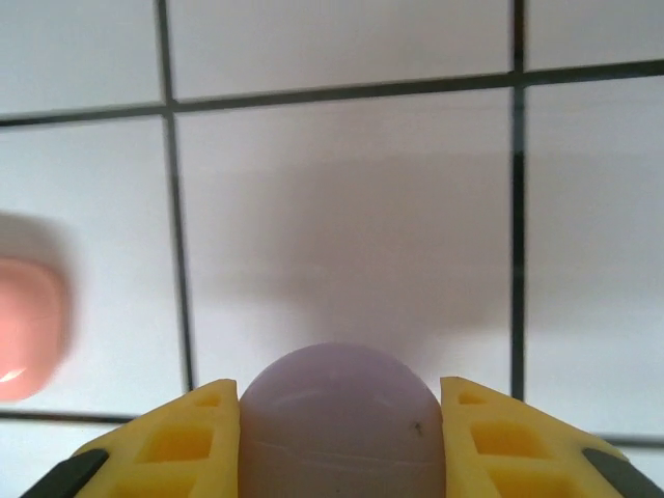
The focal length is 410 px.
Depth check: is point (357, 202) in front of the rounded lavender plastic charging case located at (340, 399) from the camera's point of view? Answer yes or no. No
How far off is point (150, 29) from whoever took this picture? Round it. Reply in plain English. It's about 12 centimetres away.
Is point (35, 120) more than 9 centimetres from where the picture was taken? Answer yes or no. Yes
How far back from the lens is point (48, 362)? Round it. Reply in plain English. Point (48, 362) sits about 13 centimetres away.
